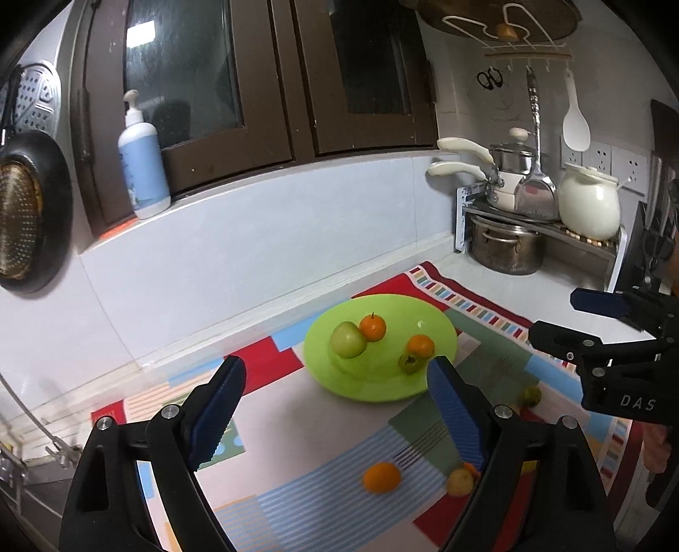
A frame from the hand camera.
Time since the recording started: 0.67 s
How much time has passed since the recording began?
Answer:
0.67 s
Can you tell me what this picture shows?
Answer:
It shows a kitchen counter with a colourful patchwork cloth, a plate of fruit, loose fruit and a fork, with cookware around it and black gripper arms in the foreground.
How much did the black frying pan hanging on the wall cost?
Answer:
The photo can't tell me what the pan cost.
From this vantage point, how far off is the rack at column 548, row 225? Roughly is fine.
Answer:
about 38 centimeters
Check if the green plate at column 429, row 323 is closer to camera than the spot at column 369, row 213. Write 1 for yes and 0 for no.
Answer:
1
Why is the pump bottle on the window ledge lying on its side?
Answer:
It isn't lying down; the pump bottle is standing upright.
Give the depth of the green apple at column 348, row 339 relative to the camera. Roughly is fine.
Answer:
about 34 centimeters
